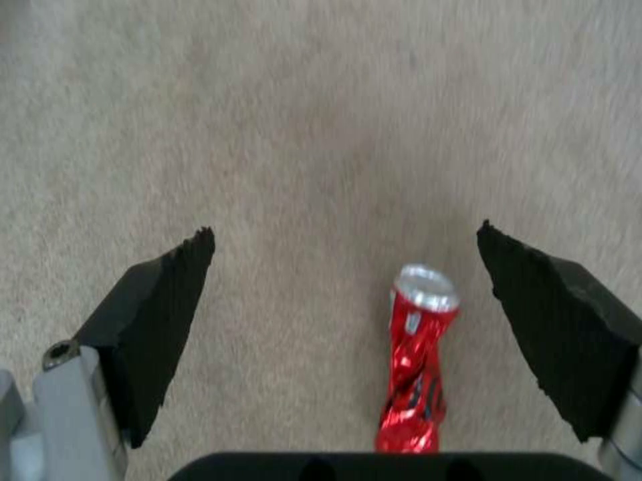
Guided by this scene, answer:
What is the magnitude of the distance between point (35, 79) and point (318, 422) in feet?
1.942

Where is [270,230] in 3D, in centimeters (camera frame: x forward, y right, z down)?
(35.8, -5.6, -0.8)

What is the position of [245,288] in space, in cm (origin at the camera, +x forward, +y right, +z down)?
(35.8, -8.3, 4.0)

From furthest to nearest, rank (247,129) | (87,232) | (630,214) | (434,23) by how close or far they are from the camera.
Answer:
1. (87,232)
2. (247,129)
3. (434,23)
4. (630,214)

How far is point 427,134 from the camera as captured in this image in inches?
12.57

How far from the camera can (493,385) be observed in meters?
0.277

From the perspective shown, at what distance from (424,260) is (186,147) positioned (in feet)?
0.992

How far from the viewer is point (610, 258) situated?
0.263 m

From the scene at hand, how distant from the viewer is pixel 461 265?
11.64 inches

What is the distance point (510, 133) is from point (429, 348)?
0.167m

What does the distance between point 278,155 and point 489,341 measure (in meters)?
0.252

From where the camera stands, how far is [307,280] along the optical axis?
1.106ft

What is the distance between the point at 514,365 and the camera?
10.78 inches

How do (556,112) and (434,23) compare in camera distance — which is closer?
(556,112)

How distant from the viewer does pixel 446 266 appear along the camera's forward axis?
11.79 inches

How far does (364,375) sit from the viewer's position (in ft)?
1.015

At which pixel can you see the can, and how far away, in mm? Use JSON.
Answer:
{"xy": [418, 361], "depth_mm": 261}

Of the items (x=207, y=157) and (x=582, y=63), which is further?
(x=207, y=157)
